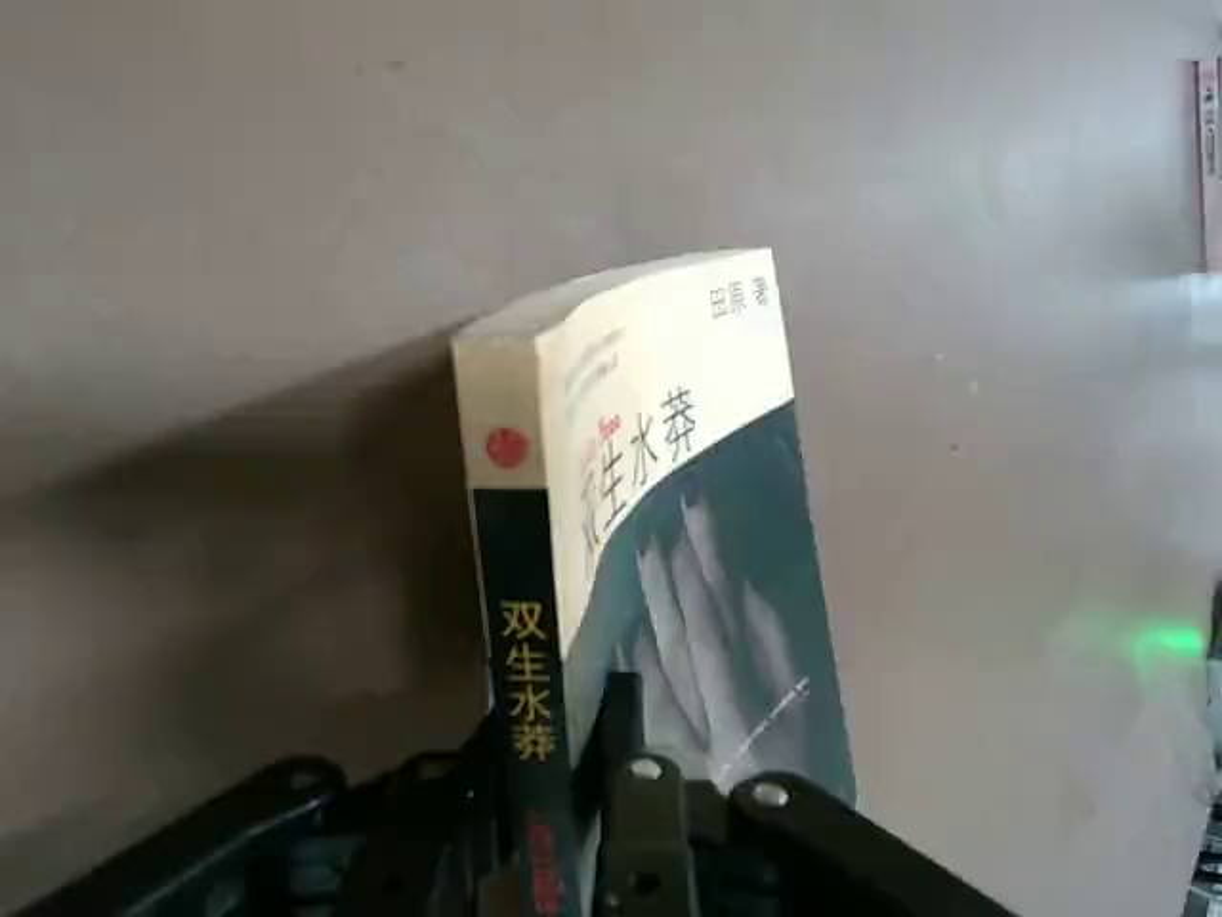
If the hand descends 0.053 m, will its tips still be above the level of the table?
No.
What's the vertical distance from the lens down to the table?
About 0.153 m.
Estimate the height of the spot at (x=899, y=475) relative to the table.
About 0.000 m.
